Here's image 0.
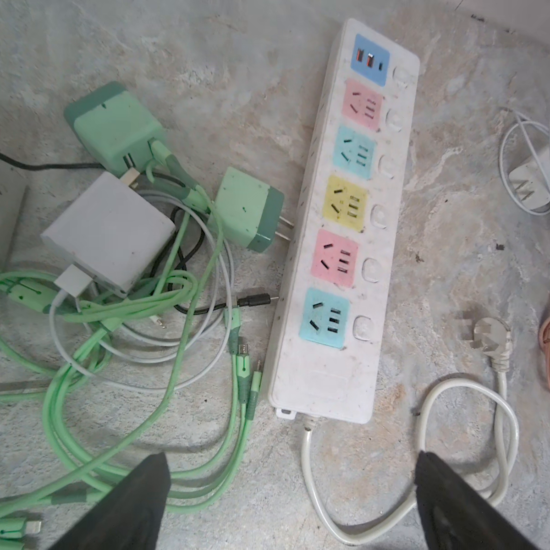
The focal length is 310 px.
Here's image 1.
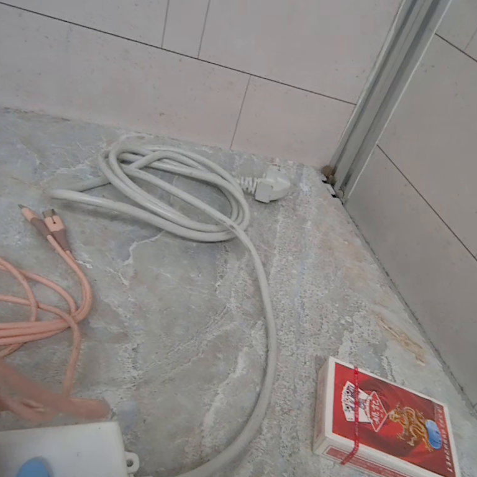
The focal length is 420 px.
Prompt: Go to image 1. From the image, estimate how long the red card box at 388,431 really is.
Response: 9.2 centimeters

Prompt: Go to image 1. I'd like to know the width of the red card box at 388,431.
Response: 5.9 centimeters

